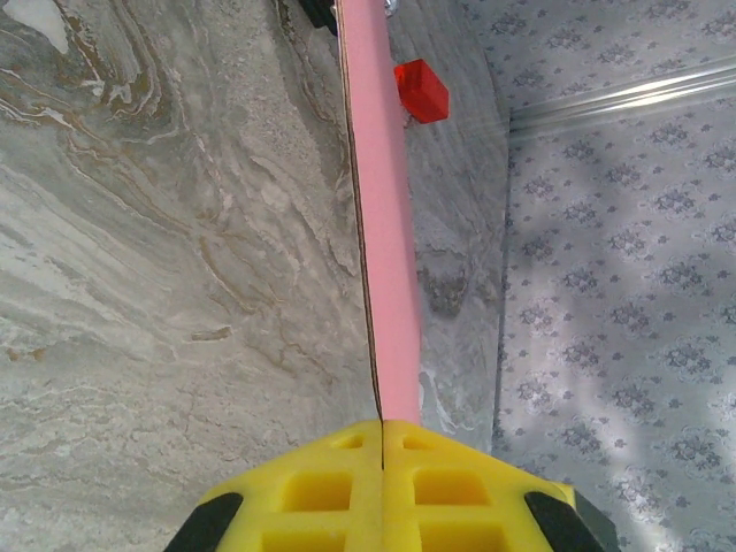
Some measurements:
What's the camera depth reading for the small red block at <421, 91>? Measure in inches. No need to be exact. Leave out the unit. 16
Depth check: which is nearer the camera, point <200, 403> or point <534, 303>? point <200, 403>
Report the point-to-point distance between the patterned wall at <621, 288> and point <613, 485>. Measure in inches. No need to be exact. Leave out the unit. 11
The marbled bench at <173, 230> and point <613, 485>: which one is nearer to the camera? marbled bench at <173, 230>
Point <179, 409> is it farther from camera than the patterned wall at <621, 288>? no
